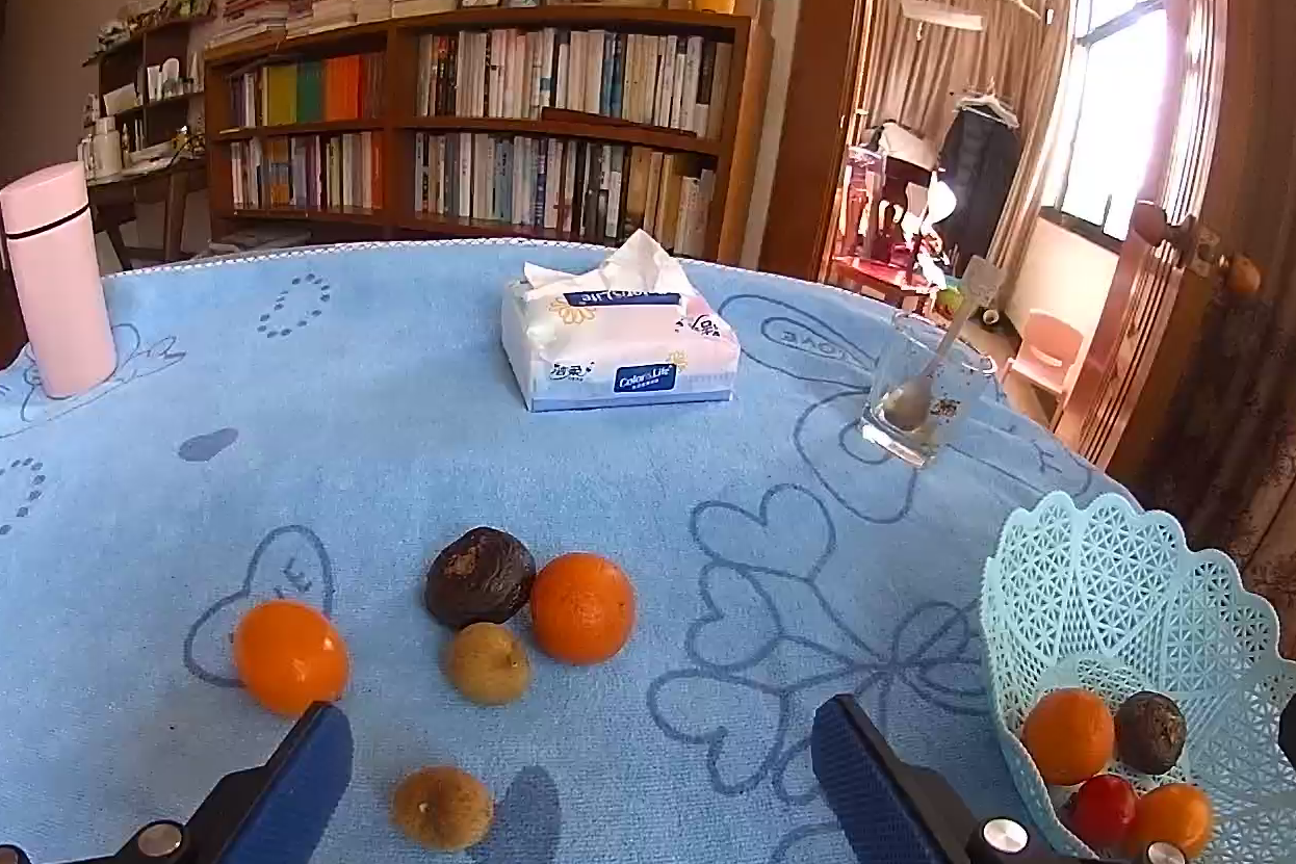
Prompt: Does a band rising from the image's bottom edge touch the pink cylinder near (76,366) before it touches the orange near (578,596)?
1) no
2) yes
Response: 1

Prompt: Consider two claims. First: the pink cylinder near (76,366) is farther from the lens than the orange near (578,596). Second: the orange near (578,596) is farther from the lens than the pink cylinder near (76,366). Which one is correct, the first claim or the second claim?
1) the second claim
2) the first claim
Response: 2

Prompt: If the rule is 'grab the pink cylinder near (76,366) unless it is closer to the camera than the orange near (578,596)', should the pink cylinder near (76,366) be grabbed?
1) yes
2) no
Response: 1

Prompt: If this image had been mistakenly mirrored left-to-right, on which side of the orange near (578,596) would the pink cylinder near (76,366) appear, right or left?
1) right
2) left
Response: 1

